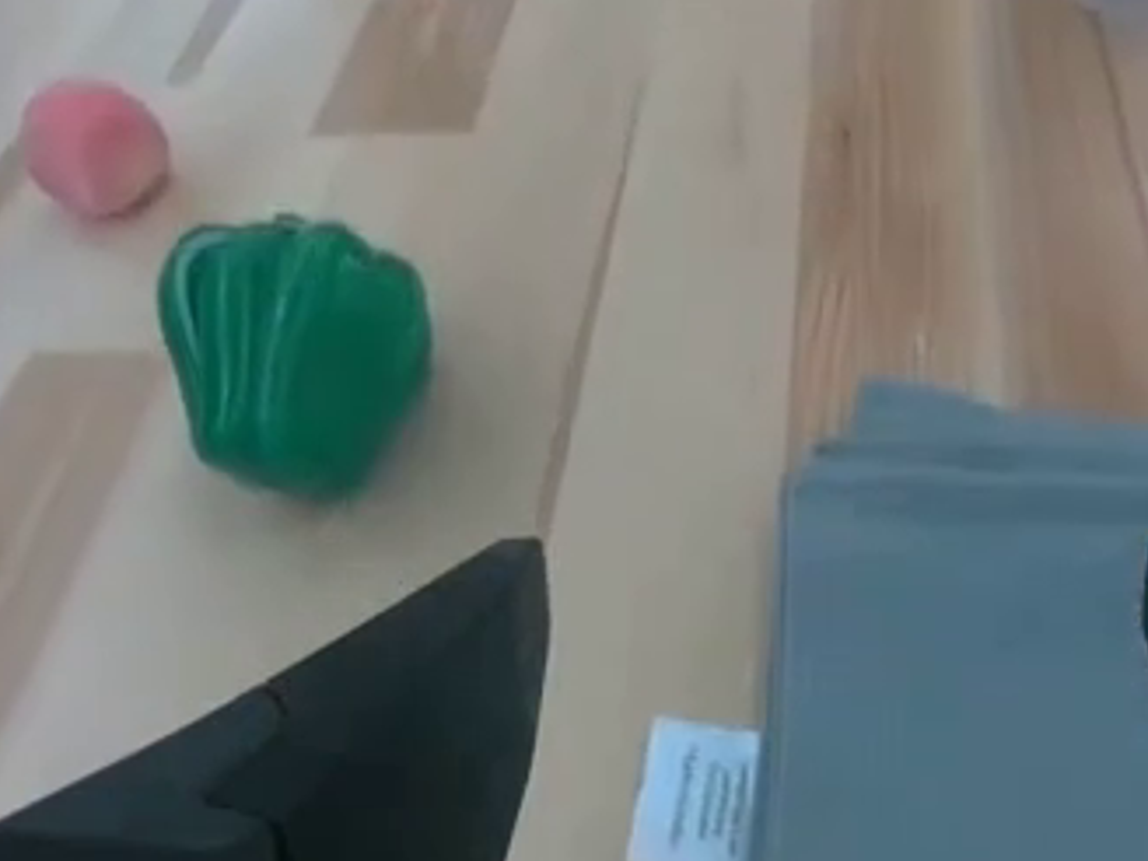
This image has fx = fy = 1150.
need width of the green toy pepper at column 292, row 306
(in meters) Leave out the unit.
0.046
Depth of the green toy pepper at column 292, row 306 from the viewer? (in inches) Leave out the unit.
8.3
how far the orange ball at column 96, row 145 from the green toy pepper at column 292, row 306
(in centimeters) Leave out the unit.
10.9
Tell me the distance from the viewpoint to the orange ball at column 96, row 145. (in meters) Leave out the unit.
0.277
